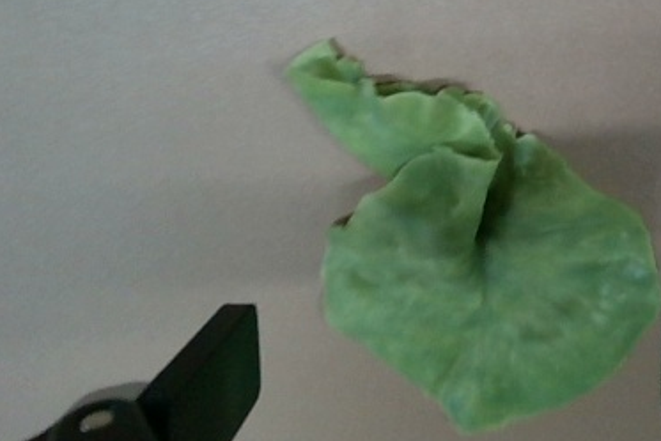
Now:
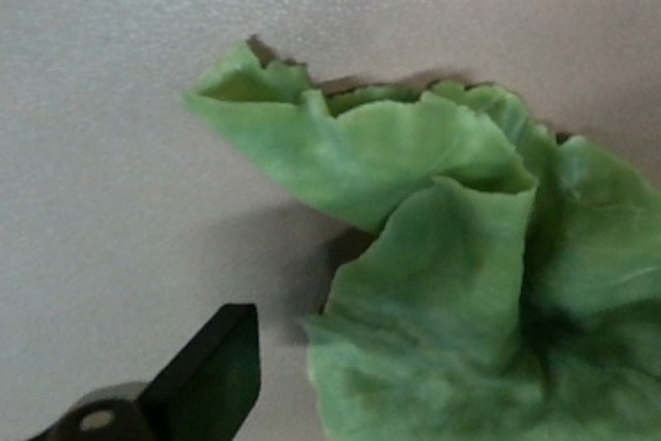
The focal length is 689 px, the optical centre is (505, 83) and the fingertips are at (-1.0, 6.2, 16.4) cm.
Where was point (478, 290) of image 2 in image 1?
[452, 220]
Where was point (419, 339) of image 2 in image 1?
[406, 250]
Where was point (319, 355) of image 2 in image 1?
[331, 260]
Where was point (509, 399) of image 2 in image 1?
[458, 302]
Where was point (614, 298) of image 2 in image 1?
[536, 242]
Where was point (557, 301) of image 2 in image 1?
[499, 238]
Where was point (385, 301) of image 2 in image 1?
[388, 223]
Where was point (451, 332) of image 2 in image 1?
[428, 248]
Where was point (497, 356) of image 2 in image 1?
[456, 268]
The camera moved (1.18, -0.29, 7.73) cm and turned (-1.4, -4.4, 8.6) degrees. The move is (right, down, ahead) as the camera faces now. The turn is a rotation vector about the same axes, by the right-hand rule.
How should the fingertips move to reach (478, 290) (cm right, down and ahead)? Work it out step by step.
Same point in image 1: (452, 220)
Lens distortion: small
Corrected for the turn = (452, 220) rotated by (1.4, 4.4, -8.6) degrees = (525, 205)
Parallax in y = 205 - 290 = -85 px
Pixels from centre = 205 - 83 = 122 px
Depth = (focal length * move down - pixels from centre * move ahead) / parallax = (689 * (-0.29) - 122 * 7.73) / (-85) = (-199.81 - 943.06) / (-85) = -1142.87 / (-85) = 13.4 cm
Right of the camera = (x - centre x) * depth / focal length = (478 - 505) * 13.4 / 689 = -0.5 cm
Down from the camera = (y - centre y) * depth / focal length = (290 - 83) * 13.4 / 689 = 4.0 cm
From the fingertips = (right, down, depth) - fingertips = (-0.5, 4.0, 13.4) - (-1.0, 6.2, 16.4) = (0.5, -2.2, -3.0) cm
Between the fingers? no
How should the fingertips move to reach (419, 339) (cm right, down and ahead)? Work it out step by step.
Same point in image 1: (406, 250)
Lens distortion: small
Corrected for the turn = (406, 250) rotated by (1.4, 4.4, -8.6) degrees = (484, 240)
Parallax in y = 240 - 339 = -99 px
Pixels from centre = 240 - 83 = 157 px
Depth = (focal length * move down - pixels from centre * move ahead) / parallax = (689 * (-0.29) - 157 * 7.73) / (-99) = (-199.81 - 1213.61) / (-99) = -1413.42 / (-99) = 14.3 cm
Right of the camera = (x - centre x) * depth / focal length = (419 - 505) * 14.3 / 689 = -1.8 cm
Down from the camera = (y - centre y) * depth / focal length = (339 - 83) * 14.3 / 689 = 5.3 cm
From the fingertips = (right, down, depth) - fingertips = (-1.8, 5.3, 14.3) - (-1.0, 6.2, 16.4) = (-0.8, -0.9, -2.1) cm
Between the fingers? maybe
